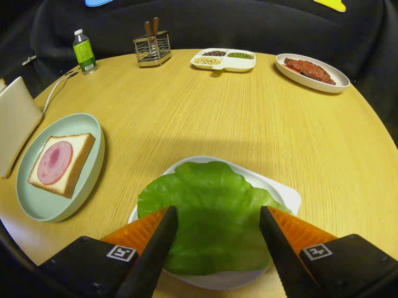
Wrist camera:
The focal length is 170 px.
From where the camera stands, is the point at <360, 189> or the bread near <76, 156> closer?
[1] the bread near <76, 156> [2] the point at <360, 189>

2

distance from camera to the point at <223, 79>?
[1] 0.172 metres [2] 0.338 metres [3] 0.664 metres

2

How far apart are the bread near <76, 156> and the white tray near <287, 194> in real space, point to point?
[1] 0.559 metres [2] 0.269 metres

2

